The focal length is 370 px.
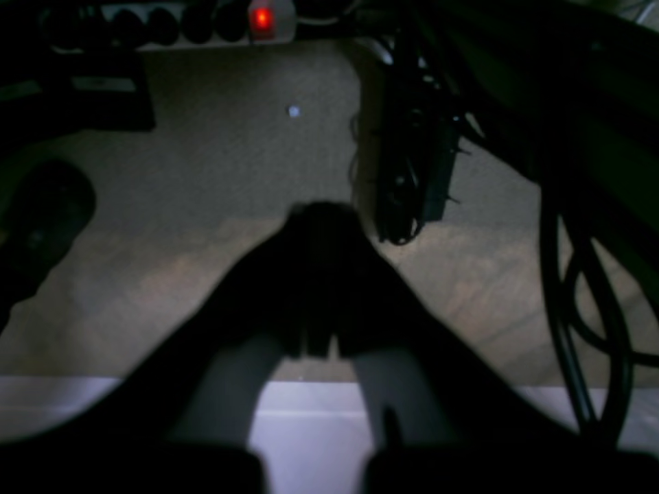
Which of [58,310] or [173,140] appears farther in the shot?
[58,310]

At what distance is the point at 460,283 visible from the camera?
68.9 centimetres

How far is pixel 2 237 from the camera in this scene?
25.13 inches

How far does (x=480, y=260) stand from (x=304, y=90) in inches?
16.05

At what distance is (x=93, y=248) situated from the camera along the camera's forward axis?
2.144 feet

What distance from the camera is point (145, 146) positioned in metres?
0.538

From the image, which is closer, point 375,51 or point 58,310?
point 375,51

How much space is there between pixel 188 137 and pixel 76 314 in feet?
1.662

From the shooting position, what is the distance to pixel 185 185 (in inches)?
22.72

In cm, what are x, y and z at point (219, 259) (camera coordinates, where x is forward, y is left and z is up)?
(67.0, 20.1, -2.3)

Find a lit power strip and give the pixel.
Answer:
(210, 20)

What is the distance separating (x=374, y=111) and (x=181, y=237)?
15.02 inches

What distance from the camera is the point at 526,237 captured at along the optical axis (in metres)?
0.631

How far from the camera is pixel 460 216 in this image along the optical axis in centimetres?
60.4

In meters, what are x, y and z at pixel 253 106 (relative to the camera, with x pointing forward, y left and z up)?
(0.504, 0.103, 0.191)

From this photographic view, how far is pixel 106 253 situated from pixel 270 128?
39.5cm

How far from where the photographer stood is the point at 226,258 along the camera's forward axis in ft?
2.190
